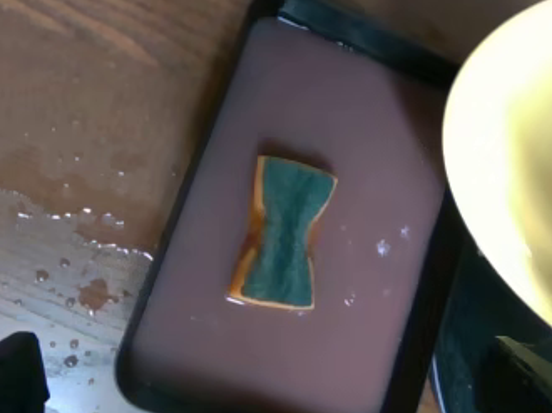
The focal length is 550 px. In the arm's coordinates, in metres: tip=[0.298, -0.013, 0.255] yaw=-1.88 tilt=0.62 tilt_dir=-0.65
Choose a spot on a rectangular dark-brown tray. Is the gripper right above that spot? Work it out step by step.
Rectangular dark-brown tray: at (209, 321)
Going straight down, the gripper lands at: (164, 271)
Gap right in the picture ≈ 0.030 m
Gap up in the picture ≈ -0.032 m
Picture right, in the arm's axes = (cos(yaw), sin(yaw)) = (cos(-1.88), sin(-1.88)) = (-0.304, -0.953)
Picture up, in the arm's axes = (-sin(yaw), cos(yaw)) = (0.953, -0.304)
Move = gap right * picture right + gap up * picture up = 0.030 * (-0.304, -0.953) + (-0.032) * (0.953, -0.304) = (-0.040, -0.019) m
New position = tip + move = (0.298, -0.013) + (-0.040, -0.019) = (0.258, -0.032) m
Length of the move = sqrt((-0.040)^2 + (-0.019)^2) = 0.044 m
Lined up (within 0.02 m)? 0.044 >= 0.02, so no
